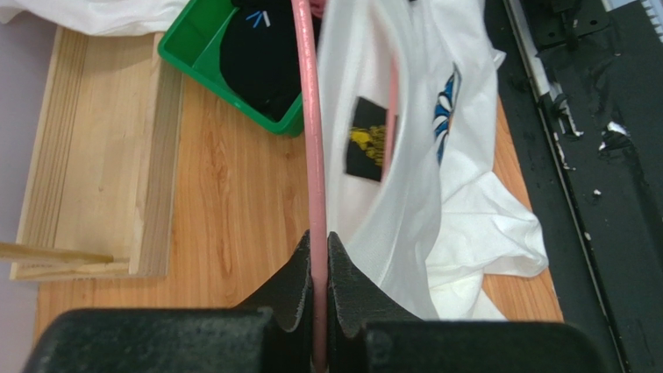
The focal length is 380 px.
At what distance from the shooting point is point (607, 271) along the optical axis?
35.1 centimetres

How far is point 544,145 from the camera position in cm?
41.1

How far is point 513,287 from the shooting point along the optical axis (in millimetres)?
373

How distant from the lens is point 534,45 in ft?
1.41

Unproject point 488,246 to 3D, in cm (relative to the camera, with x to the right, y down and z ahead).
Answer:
(14.8, 5.7, 36.0)

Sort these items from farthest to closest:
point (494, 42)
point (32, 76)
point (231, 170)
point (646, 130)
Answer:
point (32, 76), point (231, 170), point (494, 42), point (646, 130)

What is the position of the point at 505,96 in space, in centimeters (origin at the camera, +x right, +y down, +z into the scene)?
(19.9, -10.3, 43.8)

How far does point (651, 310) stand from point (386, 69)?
0.34 m

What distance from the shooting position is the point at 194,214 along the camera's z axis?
51.8cm

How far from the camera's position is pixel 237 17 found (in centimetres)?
53.8

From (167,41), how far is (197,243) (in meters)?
0.29

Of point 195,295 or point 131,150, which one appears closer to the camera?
point 195,295

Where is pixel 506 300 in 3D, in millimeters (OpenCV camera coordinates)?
(172, 113, 372)

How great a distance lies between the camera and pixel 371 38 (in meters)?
0.17

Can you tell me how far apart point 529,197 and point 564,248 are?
6.0cm

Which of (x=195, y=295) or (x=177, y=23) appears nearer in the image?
(x=195, y=295)

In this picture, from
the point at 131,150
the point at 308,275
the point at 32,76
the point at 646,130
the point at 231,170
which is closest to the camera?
the point at 308,275

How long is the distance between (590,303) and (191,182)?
0.49 m

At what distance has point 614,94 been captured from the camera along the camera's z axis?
1.274 ft

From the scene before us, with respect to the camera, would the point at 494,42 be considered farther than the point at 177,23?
No

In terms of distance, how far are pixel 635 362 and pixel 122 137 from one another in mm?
694

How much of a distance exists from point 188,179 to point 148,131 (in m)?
0.08

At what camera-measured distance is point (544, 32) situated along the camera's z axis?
42.4cm
